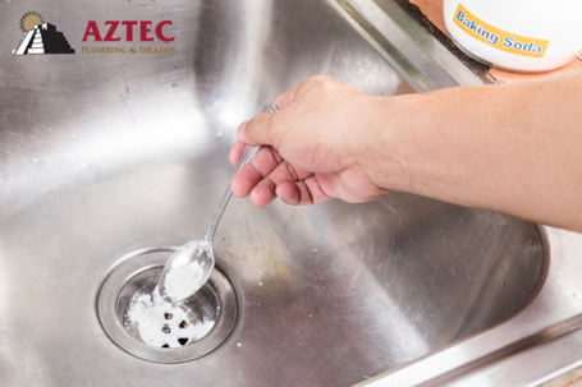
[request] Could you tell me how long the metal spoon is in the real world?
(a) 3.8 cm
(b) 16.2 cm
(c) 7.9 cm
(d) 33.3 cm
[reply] b
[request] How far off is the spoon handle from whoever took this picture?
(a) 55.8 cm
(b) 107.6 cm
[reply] a
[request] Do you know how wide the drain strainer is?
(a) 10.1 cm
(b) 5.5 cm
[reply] a
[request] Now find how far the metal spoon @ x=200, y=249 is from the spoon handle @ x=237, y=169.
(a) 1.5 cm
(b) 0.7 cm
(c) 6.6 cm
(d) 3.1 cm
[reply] c
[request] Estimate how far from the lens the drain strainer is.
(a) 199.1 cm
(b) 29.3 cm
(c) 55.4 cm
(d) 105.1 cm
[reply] c
